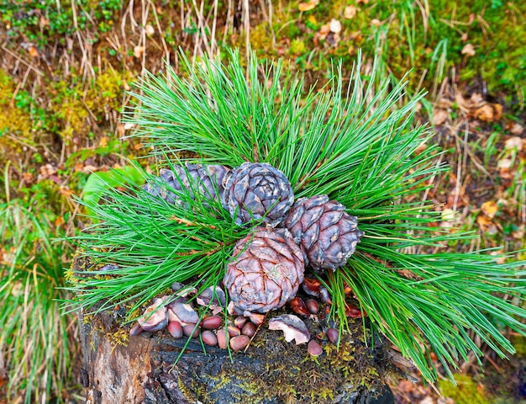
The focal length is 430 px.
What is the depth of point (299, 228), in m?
0.287
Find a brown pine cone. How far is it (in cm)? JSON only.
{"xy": [264, 271], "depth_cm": 26.0}
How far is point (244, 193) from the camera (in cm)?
27.6
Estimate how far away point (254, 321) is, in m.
0.272
